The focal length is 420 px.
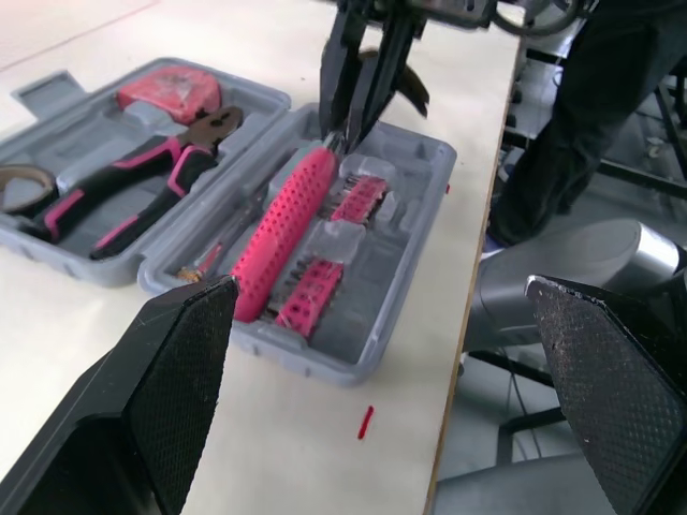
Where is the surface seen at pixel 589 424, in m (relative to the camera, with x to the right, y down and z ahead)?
(0.046, 0.032, 0.077)

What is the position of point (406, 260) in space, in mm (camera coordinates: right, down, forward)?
(34, 3, 227)

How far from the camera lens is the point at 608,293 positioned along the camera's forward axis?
8.1 cm

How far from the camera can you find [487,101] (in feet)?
1.334

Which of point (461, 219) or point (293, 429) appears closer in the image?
point (293, 429)

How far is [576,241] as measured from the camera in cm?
39.9

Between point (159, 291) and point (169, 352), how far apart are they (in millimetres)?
132

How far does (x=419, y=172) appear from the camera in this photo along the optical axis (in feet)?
0.986

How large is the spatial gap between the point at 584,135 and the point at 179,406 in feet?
3.848

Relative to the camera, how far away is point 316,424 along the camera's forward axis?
0.179 meters

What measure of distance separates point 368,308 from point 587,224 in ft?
0.985

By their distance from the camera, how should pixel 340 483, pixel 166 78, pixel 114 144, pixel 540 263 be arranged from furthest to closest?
pixel 540 263, pixel 166 78, pixel 114 144, pixel 340 483

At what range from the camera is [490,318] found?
0.448m

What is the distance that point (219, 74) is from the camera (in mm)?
325

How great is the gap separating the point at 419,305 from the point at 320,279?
0.199 ft

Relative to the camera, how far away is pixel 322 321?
0.671 ft

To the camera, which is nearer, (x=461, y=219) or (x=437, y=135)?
(x=461, y=219)

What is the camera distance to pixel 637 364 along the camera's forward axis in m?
0.066

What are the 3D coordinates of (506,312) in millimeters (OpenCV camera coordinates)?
(168, 60, 430)

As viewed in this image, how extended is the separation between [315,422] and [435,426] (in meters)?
0.055

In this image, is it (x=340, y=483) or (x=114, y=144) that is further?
(x=114, y=144)

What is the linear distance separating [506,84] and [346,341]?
14.38 inches

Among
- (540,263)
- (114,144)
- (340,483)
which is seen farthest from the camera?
(540,263)
